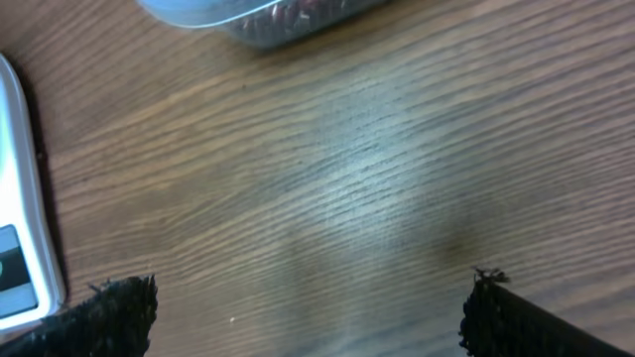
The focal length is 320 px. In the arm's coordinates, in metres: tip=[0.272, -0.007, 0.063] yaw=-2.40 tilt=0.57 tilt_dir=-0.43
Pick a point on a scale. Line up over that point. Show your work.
Scale: at (32, 283)
Spot straight below the gripper: (350, 257)
Error right in the picture ≈ -0.196 m
Error up in the picture ≈ -0.023 m
Picture right, in the arm's axes = (cos(yaw), sin(yaw)) = (cos(-2.40), sin(-2.40)) = (-0.737, -0.675)
Picture up, in the arm's axes = (-sin(yaw), cos(yaw)) = (0.675, -0.737)
Move = error right · picture right + error up · picture up = -0.196 · (-0.737, -0.675) + (-0.023) · (0.675, -0.737) = (0.129, 0.149) m
New position = tip + move = (0.272, -0.007) + (0.129, 0.149) = (0.401, 0.142) m
Length of the move = √(0.129² + 0.149²) = 0.197 m
Lined up before moving (within 0.02 m)? 0.197 ≥ 0.02, so no
